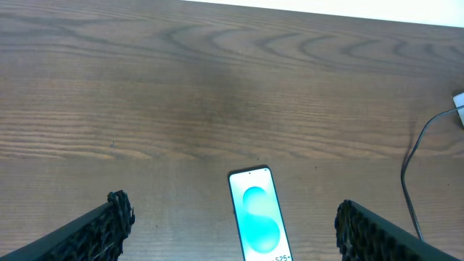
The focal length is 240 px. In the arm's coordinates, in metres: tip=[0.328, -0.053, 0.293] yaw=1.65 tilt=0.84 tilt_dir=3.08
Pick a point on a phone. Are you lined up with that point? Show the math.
Phone: at (255, 201)
Going straight down, the gripper lands at: (202, 219)
Offset right in the picture ~ 0.083 m
Offset up in the picture ~ 0.027 m
Picture right, in the arm's axes = (cos(yaw), sin(yaw)) = (cos(1.65), sin(1.65)) = (-0.079, 0.997)
Picture up, in the arm's axes = (-sin(yaw), cos(yaw)) = (-0.997, -0.079)
Move = offset right * picture right + offset up * picture up = 0.083 * (-0.079, 0.997) + 0.027 * (-0.997, -0.079) = (-0.033, 0.081) m
New position = tip + move = (0.328, -0.053) + (-0.033, 0.081) = (0.295, 0.028) m
Length of the move = sqrt((-0.033)**2 + 0.081**2) = 0.087 m
Lined up (within 0.02 m)? 0.087 >= 0.02, so no
